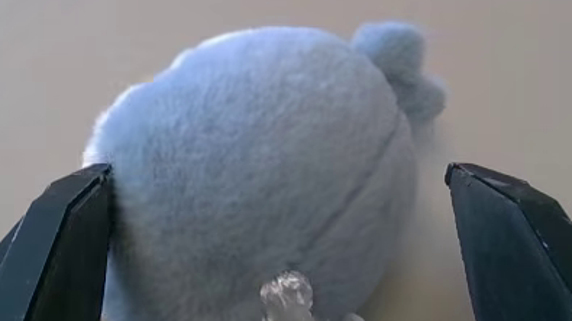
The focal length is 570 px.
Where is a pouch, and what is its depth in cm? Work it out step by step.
Position in the image: (261, 190)
Edge pixels: (117, 221), (414, 181)
Size in pixels = √((414 - 117)² + (221 - 181)²) = 300 px
Physical size ≈ 6.4 cm
Depth = focal length × physical size / size in pixels = 570 × 6.4 / 300 = 12.2 cm
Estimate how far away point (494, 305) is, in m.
0.100
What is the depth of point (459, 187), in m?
0.116
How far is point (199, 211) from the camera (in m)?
0.112
